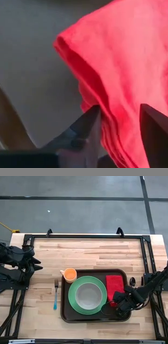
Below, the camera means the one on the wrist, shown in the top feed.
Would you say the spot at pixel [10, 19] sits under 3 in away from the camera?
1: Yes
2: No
2
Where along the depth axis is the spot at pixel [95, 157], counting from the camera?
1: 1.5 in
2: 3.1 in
2
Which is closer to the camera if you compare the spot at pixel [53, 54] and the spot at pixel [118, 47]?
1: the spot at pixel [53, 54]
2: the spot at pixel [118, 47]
2
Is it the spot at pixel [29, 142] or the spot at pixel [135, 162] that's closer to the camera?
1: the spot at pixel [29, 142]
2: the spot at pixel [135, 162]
2
